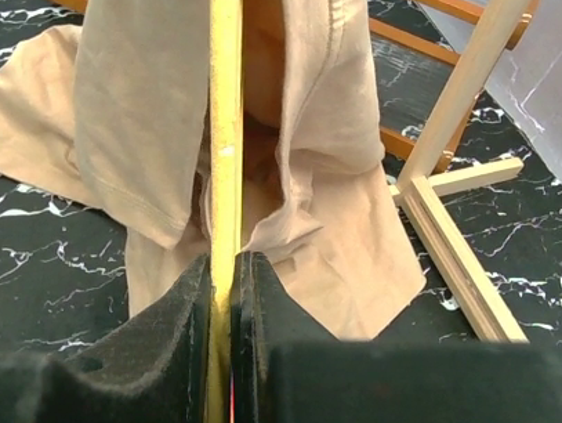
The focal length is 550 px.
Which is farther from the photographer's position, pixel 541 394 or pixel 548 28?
pixel 548 28

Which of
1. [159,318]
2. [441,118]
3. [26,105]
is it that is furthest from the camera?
[26,105]

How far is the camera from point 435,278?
48.9 cm

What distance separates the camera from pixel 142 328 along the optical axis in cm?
9.2

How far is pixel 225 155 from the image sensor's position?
0.396 ft

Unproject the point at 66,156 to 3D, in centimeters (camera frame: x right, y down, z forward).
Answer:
(-19.2, -4.9, 47.8)

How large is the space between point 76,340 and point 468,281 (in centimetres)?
31.7

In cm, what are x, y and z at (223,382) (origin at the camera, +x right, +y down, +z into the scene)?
(-1.3, 3.7, 11.7)

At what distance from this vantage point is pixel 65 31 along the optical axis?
48.4 centimetres

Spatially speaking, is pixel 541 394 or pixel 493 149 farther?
pixel 493 149

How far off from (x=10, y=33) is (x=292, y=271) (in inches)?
16.86

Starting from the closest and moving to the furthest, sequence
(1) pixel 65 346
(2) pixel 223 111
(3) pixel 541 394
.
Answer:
(3) pixel 541 394, (2) pixel 223 111, (1) pixel 65 346

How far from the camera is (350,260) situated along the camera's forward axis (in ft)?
1.509

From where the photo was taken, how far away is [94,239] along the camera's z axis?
1.509 ft

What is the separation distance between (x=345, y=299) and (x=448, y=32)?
436 millimetres

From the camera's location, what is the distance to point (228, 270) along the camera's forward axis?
12.2cm

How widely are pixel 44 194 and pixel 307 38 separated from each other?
1.228 ft

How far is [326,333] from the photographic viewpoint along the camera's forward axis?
0.300 feet

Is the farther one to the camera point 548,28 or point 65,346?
point 548,28

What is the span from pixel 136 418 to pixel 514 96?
2.208 ft

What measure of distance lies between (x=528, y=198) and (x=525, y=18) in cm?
19.6

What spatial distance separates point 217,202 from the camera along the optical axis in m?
0.123

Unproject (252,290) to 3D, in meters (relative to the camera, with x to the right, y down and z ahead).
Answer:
(-0.006, 0.017, 0.116)
